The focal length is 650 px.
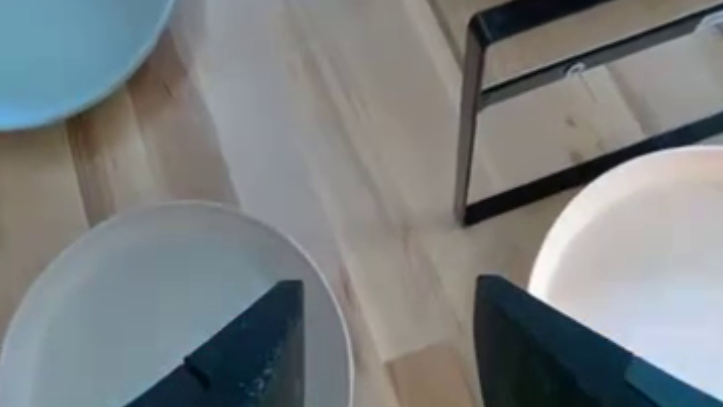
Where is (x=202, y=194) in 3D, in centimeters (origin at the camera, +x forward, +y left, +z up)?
(37.4, 9.2, 0.5)

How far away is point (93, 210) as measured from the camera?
37.6 cm

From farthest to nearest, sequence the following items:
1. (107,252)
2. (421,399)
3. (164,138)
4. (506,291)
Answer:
(164,138) > (107,252) > (421,399) > (506,291)

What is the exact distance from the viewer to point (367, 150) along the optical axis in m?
0.38

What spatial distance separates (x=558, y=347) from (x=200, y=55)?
0.36 meters

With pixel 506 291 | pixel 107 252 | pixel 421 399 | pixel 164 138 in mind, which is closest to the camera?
pixel 506 291

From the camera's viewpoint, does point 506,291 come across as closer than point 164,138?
Yes

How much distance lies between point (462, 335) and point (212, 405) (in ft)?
0.94

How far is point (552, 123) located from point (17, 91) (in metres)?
0.33

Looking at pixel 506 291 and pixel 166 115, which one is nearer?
pixel 506 291

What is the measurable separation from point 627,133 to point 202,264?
24.4 cm

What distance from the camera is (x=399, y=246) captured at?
0.36 m

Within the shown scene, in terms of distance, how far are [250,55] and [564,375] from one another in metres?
0.36

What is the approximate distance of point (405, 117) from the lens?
379mm

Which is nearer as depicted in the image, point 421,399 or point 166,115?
point 421,399

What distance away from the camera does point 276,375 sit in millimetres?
73

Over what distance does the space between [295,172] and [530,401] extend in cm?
30.0

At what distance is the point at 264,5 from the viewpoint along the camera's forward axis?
41.1 cm

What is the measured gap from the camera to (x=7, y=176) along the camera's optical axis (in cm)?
38.8

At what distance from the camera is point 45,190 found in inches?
15.08

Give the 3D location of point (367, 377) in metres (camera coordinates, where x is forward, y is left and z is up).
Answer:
(0.336, -0.003, -0.089)

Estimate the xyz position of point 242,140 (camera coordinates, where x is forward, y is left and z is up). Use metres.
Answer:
(0.383, 0.070, 0.037)

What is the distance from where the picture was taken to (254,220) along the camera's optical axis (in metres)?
0.35
